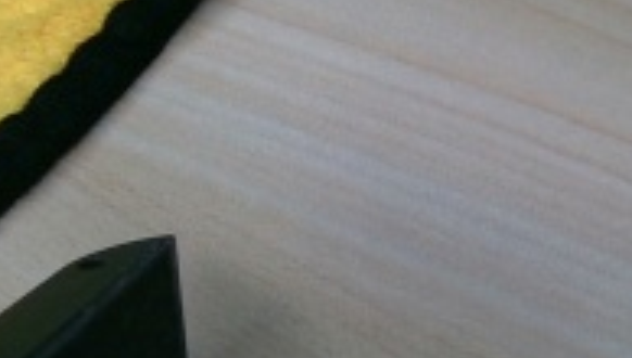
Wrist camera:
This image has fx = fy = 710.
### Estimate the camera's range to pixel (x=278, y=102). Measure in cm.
around 12.2 centimetres

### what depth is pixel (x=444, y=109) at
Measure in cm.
around 11.7 centimetres

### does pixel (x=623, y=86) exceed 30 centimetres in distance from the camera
no

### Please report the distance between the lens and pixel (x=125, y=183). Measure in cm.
around 11.9 centimetres

